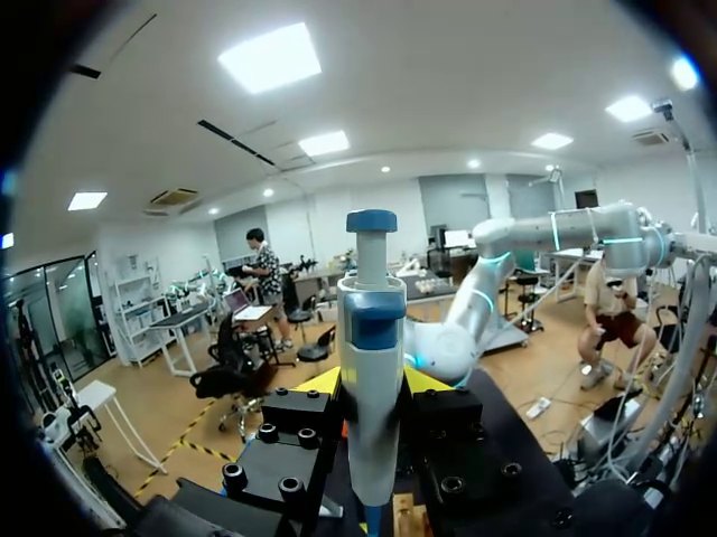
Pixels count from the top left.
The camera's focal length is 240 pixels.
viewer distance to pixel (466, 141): 309.2 cm
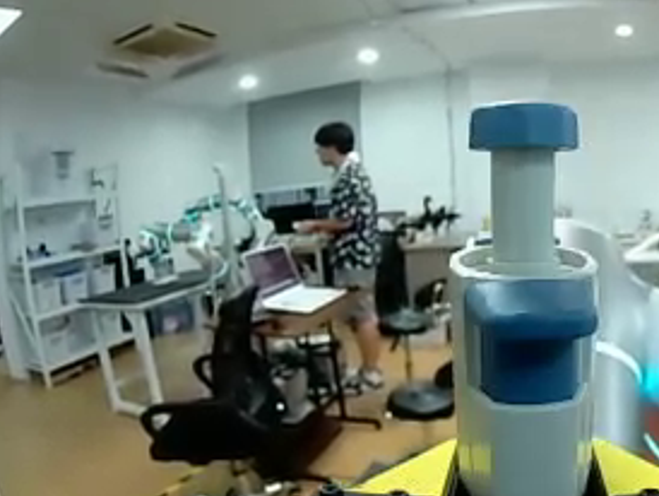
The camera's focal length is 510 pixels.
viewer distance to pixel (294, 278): 253.8 cm
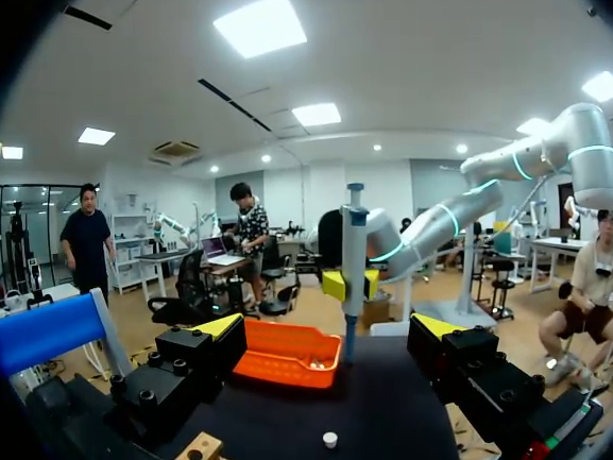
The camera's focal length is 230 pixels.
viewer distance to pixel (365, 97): 239.8 cm
